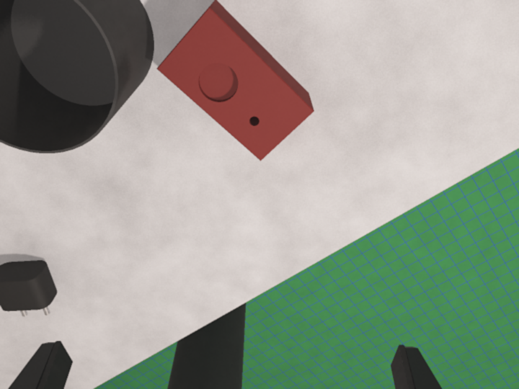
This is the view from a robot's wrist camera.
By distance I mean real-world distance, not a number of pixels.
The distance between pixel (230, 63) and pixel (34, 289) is 0.232 m.
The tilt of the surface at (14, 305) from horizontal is 0 deg.
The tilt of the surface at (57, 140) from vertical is 0 deg.
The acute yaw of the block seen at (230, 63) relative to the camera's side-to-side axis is 44 deg.
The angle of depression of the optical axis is 61 deg.
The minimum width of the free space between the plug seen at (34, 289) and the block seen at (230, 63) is 0.192 m.
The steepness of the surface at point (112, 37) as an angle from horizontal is 90 deg.
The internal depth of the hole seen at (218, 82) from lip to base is 0.004 m.
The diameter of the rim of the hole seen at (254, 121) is 0.006 m.
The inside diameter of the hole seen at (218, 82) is 0.022 m.
